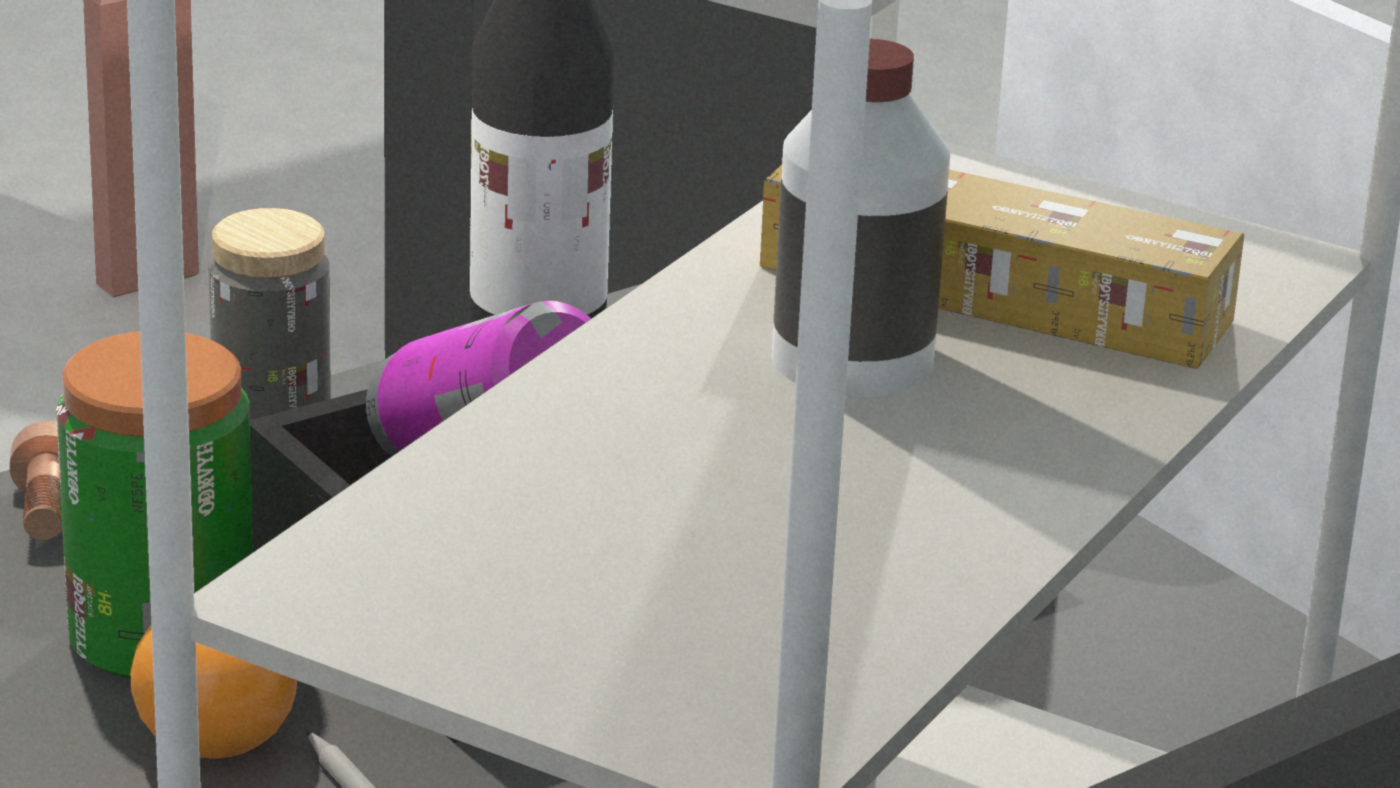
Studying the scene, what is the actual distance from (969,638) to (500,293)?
30.26 inches

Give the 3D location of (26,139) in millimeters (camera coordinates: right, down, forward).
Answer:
(-818, -309, 4192)

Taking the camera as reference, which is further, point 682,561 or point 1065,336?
point 1065,336

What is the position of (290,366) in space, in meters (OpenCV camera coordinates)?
(-0.213, -0.014, 1.797)

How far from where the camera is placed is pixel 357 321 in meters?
3.79

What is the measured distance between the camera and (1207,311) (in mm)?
1324

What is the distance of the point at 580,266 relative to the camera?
1.88m

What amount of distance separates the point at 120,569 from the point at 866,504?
48.8cm

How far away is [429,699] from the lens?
3.626ft

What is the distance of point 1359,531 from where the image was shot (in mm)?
2006

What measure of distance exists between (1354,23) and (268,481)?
2.180ft

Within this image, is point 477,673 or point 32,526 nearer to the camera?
point 477,673

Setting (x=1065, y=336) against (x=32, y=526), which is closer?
(x=1065, y=336)

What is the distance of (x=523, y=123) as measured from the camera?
1830 mm

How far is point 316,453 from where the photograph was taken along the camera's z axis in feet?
5.62

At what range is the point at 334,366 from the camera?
369.7 centimetres

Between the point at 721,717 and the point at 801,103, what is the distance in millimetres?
2454
